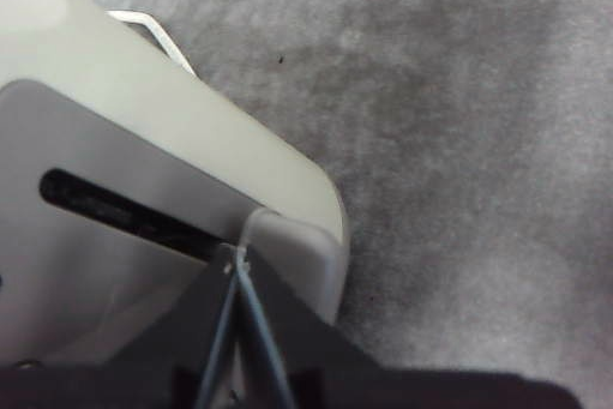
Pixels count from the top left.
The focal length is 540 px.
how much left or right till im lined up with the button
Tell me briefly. For the button: 16 mm right.
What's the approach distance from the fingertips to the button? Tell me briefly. Estimated 36 mm.
